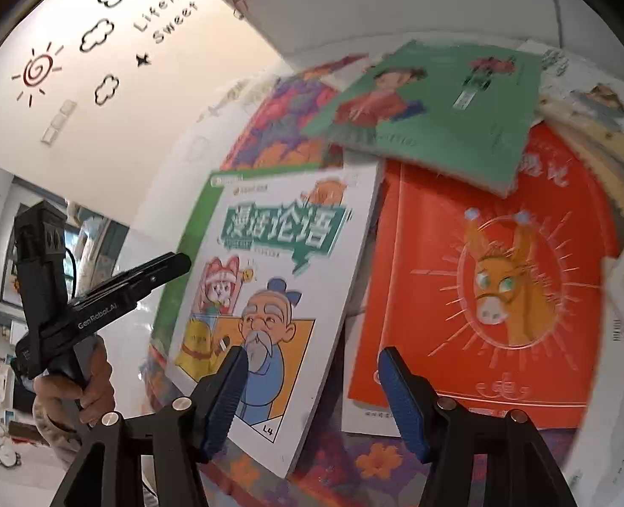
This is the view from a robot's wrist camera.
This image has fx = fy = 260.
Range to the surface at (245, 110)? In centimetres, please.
36.2 cm

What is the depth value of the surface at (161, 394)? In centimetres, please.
22.4 cm

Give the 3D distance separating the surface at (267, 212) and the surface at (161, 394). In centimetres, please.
22.8 cm

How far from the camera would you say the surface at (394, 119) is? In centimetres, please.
15.7 cm

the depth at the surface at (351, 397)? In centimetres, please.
12.3 cm

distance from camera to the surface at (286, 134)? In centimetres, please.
25.1 cm

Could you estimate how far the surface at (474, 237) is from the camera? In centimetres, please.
12.0 cm

